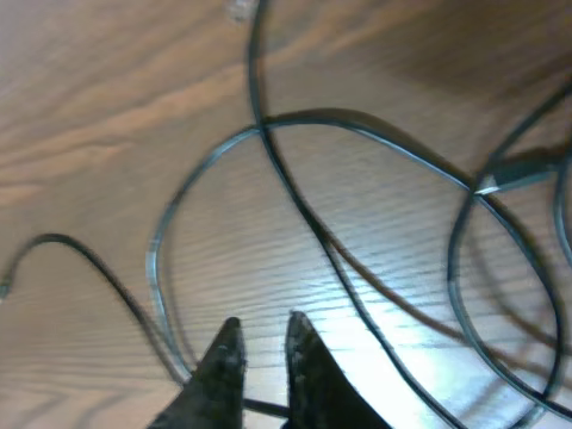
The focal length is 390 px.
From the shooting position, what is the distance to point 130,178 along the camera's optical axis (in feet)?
0.864

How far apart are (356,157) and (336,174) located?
14 millimetres

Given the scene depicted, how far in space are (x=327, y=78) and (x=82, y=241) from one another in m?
0.221

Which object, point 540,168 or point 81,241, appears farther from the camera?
point 81,241

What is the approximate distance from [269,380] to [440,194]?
0.507ft

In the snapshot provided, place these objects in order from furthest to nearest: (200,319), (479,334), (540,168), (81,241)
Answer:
1. (81,241)
2. (200,319)
3. (479,334)
4. (540,168)

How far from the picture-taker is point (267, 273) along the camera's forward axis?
0.774 ft

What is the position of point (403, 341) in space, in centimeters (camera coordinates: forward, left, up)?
(21.3, -6.3, -6.8)

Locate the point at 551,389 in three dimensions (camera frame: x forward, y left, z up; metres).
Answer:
(0.191, -0.124, -0.082)

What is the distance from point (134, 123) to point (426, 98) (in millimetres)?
182

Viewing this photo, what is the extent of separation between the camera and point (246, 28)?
0.706 ft

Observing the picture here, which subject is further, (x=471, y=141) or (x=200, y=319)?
(x=200, y=319)

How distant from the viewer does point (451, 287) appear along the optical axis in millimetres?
199

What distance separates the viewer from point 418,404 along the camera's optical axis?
21.5 cm

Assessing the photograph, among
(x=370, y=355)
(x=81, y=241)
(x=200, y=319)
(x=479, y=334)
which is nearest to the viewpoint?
(x=479, y=334)

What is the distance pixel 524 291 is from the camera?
0.188 metres

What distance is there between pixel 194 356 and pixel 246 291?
70mm

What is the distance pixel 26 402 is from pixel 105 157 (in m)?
0.273

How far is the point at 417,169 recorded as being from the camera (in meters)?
0.196

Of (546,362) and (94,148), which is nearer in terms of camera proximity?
(546,362)

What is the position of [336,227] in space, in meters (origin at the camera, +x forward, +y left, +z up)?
(0.216, -0.027, -0.007)

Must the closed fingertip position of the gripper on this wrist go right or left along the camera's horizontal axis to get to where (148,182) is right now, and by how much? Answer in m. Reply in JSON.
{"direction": "left", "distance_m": 0.087}

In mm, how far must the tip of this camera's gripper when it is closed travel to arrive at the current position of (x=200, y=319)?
179

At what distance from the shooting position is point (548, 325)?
7.35 inches

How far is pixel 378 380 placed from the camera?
0.222 metres

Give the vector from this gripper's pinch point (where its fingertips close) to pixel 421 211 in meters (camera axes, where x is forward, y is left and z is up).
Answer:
(0.104, -0.075, 0.036)

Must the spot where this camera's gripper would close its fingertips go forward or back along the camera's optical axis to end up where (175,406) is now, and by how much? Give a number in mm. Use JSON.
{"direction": "back", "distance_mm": 38}
